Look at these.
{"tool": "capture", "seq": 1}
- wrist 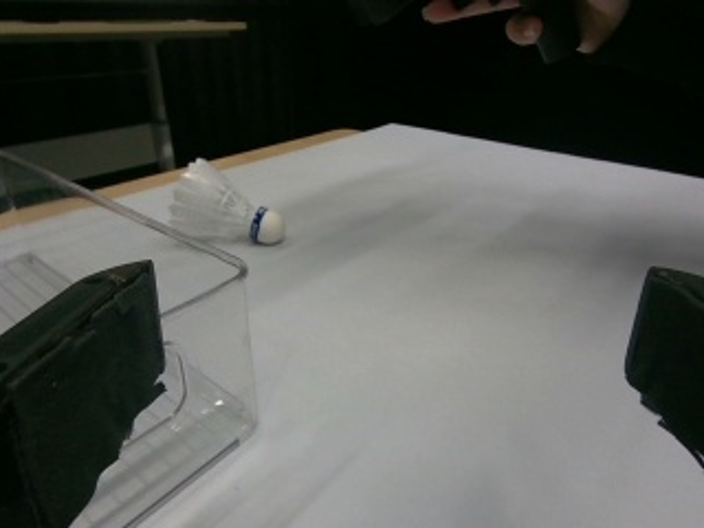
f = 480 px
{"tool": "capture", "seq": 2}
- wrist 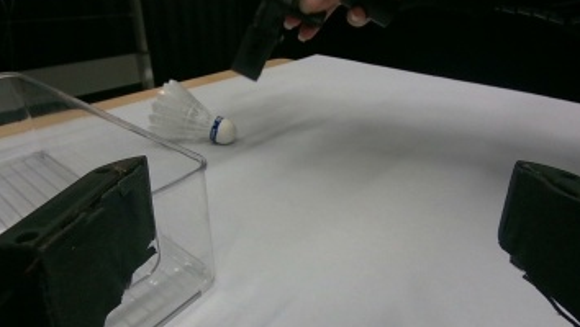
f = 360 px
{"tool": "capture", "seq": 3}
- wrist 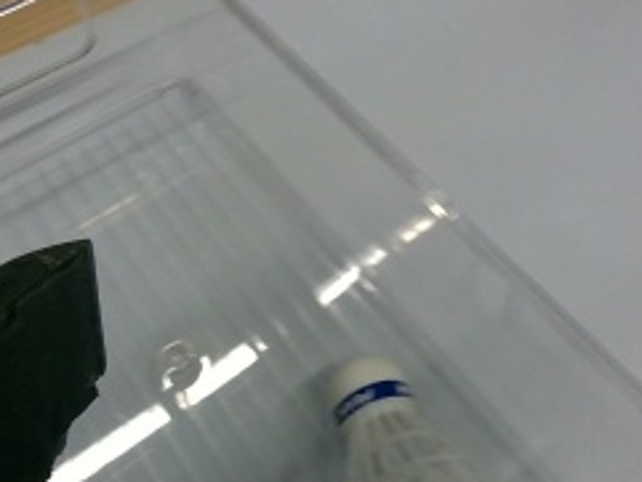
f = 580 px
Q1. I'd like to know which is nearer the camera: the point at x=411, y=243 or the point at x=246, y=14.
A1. the point at x=411, y=243

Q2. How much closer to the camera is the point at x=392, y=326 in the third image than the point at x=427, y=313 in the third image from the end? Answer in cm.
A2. 7.1 cm

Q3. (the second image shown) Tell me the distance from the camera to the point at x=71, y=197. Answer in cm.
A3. 7.0 cm

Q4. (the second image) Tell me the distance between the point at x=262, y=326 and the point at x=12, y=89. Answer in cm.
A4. 29.4 cm

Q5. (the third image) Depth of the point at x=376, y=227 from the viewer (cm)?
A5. 23.6 cm

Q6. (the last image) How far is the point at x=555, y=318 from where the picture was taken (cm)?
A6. 21.4 cm

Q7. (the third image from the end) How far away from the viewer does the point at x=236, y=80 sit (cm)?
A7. 225.3 cm

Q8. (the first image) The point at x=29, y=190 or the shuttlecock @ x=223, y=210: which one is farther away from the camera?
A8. the shuttlecock @ x=223, y=210

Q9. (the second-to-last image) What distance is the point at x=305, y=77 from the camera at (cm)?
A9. 59.3 cm

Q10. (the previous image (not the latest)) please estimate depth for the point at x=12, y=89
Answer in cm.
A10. 30.1 cm

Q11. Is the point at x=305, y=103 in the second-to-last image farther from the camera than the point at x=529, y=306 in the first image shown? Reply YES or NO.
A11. YES

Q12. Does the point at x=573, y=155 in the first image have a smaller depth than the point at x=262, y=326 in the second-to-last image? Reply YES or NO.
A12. NO

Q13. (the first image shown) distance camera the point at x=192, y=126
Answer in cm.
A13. 220.3 cm

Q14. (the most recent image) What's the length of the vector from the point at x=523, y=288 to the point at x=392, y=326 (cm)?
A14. 5.3 cm

